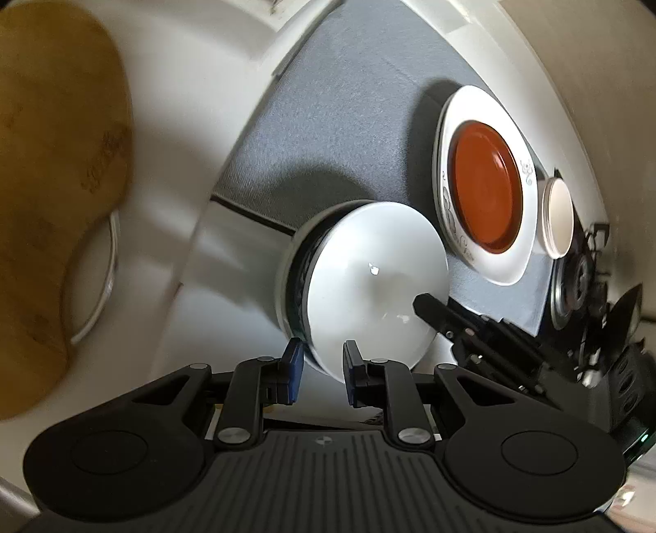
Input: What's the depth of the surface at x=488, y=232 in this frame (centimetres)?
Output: About 33 cm.
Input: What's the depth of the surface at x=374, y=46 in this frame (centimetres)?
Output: About 24 cm.
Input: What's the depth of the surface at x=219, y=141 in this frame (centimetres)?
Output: About 20 cm.
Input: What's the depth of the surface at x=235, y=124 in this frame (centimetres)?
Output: About 21 cm.
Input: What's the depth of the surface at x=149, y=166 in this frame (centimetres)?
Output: About 18 cm.
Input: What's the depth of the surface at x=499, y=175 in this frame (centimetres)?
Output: About 33 cm.
